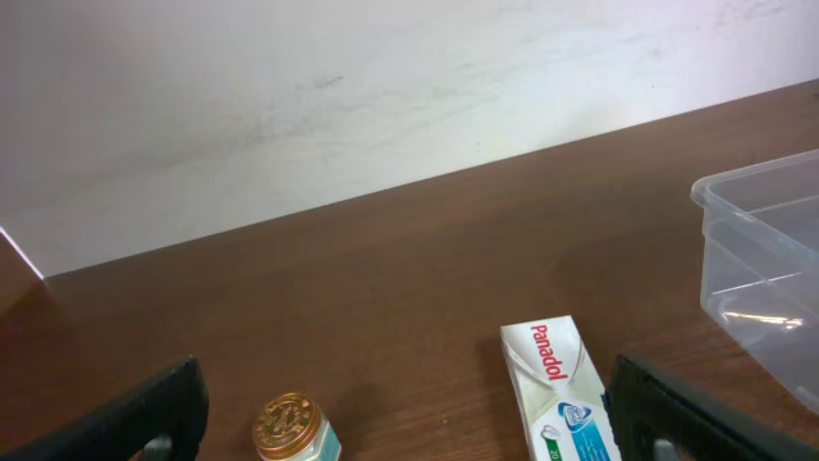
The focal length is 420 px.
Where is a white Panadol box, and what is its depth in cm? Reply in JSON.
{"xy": [556, 379], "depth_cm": 25.0}
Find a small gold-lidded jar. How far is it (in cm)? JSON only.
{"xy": [294, 436], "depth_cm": 23.0}
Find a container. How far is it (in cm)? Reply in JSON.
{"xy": [758, 199], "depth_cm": 27.6}
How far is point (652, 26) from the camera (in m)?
0.56
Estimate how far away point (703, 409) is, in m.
0.07
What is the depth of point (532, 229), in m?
0.45
